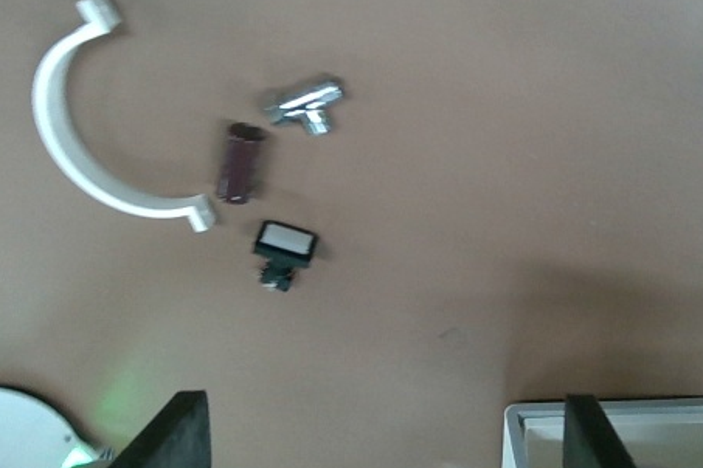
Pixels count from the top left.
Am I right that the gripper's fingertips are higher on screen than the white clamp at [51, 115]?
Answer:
no
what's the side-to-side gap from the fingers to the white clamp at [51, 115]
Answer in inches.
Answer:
11.1 left
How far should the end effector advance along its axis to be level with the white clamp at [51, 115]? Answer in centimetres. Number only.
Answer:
31.4
